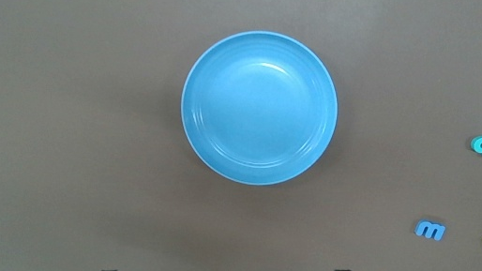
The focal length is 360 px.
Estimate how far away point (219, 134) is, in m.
0.48
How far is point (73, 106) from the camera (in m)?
0.50
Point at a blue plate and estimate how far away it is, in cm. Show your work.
Position in the image: (259, 101)
Endpoints: (204, 53), (313, 162)
Size in pixels = √((313 − 204)² + (162 − 53)²) = 154 px
Physical size ≈ 19.7 cm
Distance = focal length × physical size / size in pixels = 360 × 19.7 / 154 = 46.1 cm
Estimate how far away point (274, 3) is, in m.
0.45
